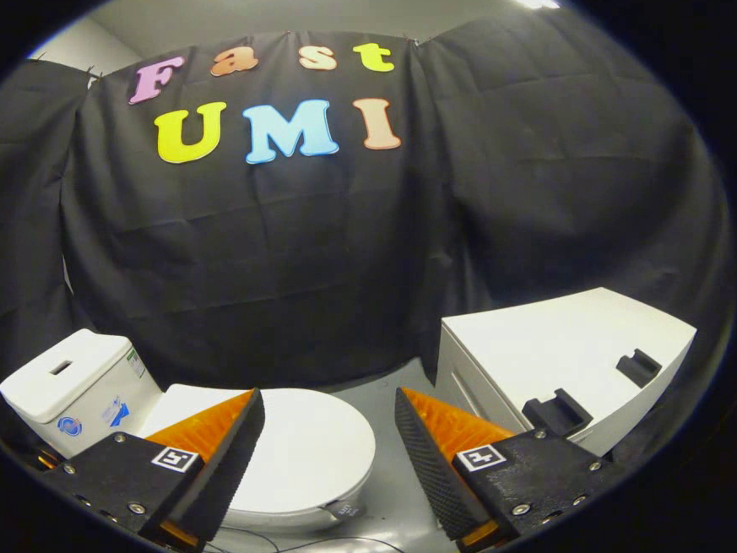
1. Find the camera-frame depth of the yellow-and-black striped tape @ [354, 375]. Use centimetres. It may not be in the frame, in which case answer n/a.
n/a
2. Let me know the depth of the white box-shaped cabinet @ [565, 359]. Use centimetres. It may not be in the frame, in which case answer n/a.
30.2 centimetres.
